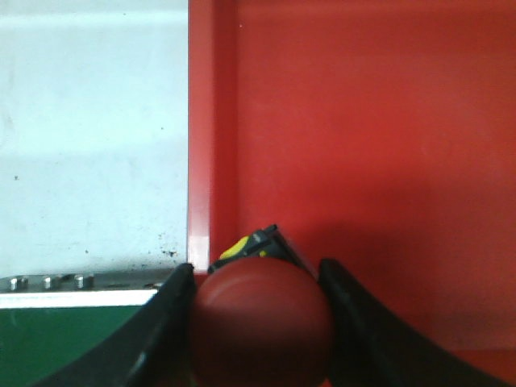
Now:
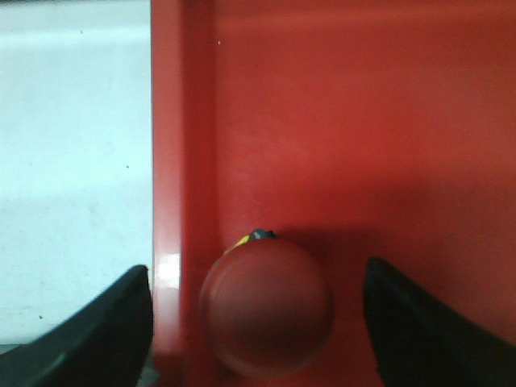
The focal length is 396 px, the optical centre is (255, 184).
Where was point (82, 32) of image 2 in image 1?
[125, 14]
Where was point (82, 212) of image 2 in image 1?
[123, 165]
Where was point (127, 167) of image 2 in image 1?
[162, 128]
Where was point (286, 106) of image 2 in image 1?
[298, 81]
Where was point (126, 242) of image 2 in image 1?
[160, 191]
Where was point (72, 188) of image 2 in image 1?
[115, 145]
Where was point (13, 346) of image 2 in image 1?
[62, 275]
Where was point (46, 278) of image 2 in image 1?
[92, 219]
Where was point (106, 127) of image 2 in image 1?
[145, 95]
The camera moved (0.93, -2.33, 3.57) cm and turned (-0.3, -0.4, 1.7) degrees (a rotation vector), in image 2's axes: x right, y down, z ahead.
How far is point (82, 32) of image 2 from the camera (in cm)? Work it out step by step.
Same point in image 1: (125, 14)
Lens distortion: small
Corrected for the turn = (125, 14) rotated by (0.3, 0.4, -1.7) degrees = (123, 16)
Shift in x = 123 - 82 = 41 px
Pixels from centre = 123 - 255 = -132 px
Depth = (focal length · move right - pixels from centre · move ahead) / shift = (396 · 0.93 - (-132) · 3.57) / 41 = (368.28 - (-471.24)) / 41 = 839.52 / 41 = 20.5 cm
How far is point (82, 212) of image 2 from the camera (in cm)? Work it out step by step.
Same point in image 1: (123, 165)
Lens distortion: small
Corrected for the turn = (123, 165) rotated by (0.3, 0.4, -1.7) degrees = (125, 167)
Shift in y = 167 - 212 = -45 px
Pixels from centre = 167 - 184 = -17 px
Depth = (focal length · move down - pixels from centre · move ahead) / shift = (396 · (-2.33) - (-17) · 3.57) / (-45) = (-922.68 - (-60.69)) / (-45) = -861.99 / (-45) = 19.2 cm
